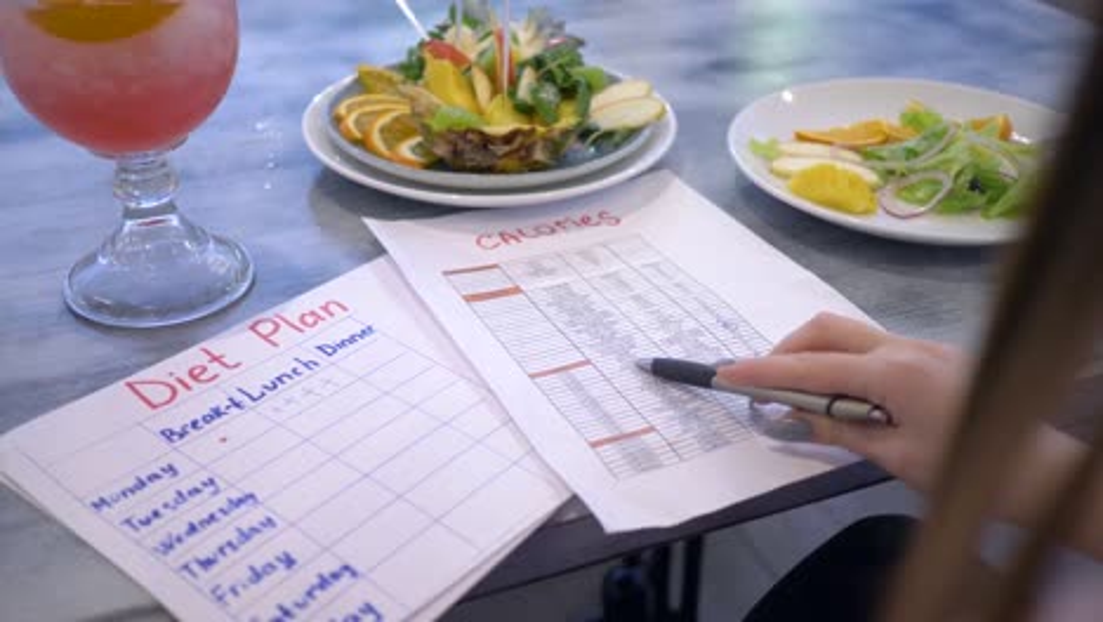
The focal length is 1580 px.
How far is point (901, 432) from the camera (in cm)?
84.1
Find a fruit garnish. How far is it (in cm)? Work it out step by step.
Pixel: (835, 189)
Opposite edges: (793, 177), (875, 201)
Size in the image = sqrt((875 - 793)^2 + (201 - 177)^2) = 85 px
Real size: about 5.9 cm
Distance = focal length * real size / size in the image = 1580 * 5.9 / 85 = 109.7 cm
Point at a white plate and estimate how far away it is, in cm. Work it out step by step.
Pixel: (486, 194)
Opposite edges: (312, 151), (656, 161)
Size in the image = sqrt((656 - 312)^2 + (161 - 151)^2) = 344 px
Real size: about 24.7 cm
Distance = focal length * real size / size in the image = 1580 * 24.7 / 344 = 113.4 cm
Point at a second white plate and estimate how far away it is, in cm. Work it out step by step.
Pixel: (882, 107)
Opposite edges: (729, 128), (1052, 135)
Size in the image = sqrt((1052 - 729)^2 + (135 - 128)^2) = 323 px
Real size: about 24.8 cm
Distance = focal length * real size / size in the image = 1580 * 24.8 / 323 = 121.3 cm
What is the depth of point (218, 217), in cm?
107.9
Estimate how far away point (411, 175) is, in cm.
108.5
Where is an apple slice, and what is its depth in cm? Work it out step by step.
Pixel: (628, 114)
Opposite edges: (590, 121), (665, 107)
Size in the image = sqrt((665 - 590)^2 + (121 - 107)^2) = 76 px
Real size: about 5.6 cm
Distance = focal length * real size / size in the image = 1580 * 5.6 / 76 = 116.4 cm
